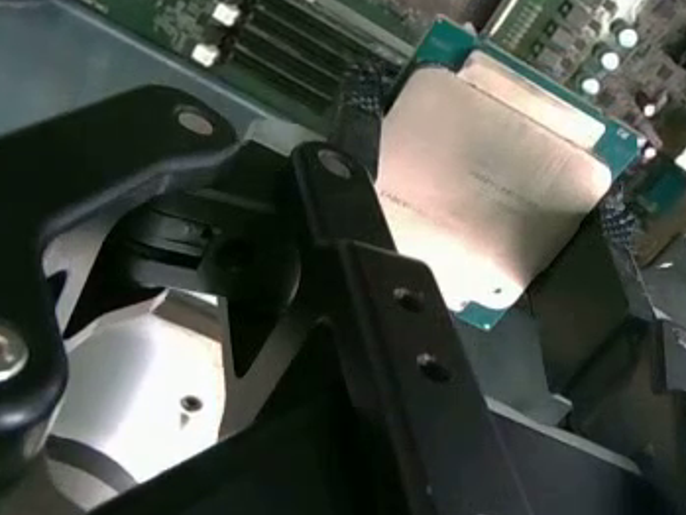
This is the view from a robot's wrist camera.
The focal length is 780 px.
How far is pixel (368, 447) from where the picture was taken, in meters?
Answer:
0.073 meters.
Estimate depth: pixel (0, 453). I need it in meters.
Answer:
It's roughly 0.064 meters from the lens.
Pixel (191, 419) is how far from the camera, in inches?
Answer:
The camera is 17.8 inches from pixel (191, 419).
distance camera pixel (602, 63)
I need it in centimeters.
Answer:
That's 32.9 centimeters.
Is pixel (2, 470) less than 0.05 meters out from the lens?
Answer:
No
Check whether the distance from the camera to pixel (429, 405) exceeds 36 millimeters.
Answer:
Yes
